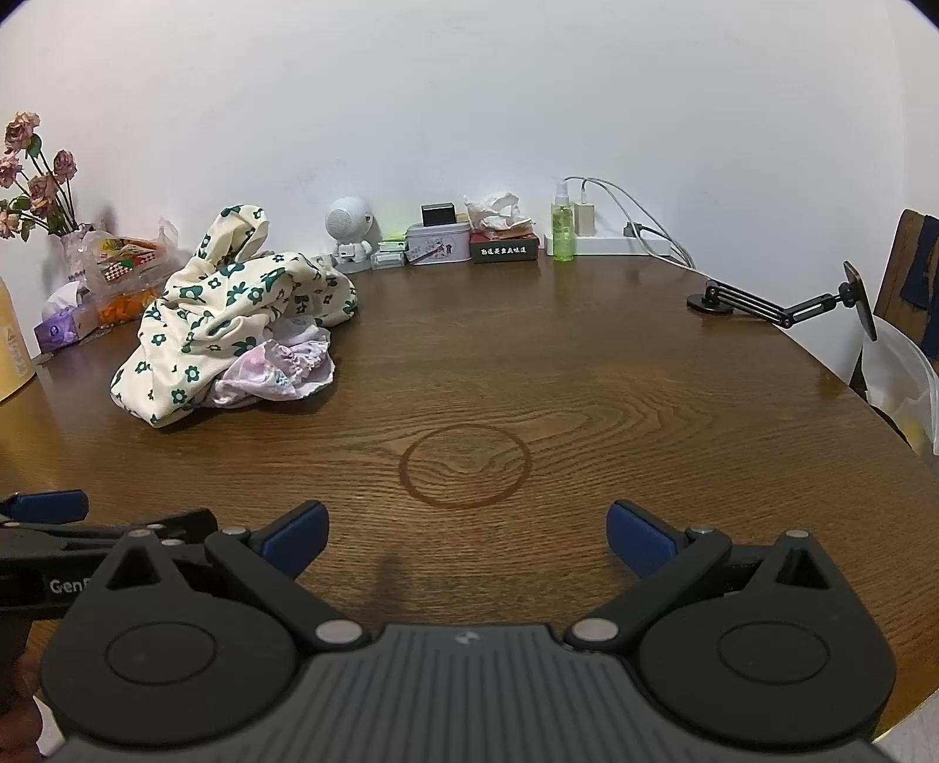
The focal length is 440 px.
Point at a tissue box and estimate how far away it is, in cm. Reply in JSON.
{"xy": [487, 250], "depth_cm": 66.9}
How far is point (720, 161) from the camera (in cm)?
62.2
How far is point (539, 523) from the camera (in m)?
0.217
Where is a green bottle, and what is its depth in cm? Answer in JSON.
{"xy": [562, 215], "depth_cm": 64.3}
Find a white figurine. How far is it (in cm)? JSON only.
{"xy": [350, 215], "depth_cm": 67.3}
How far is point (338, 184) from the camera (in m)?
0.701
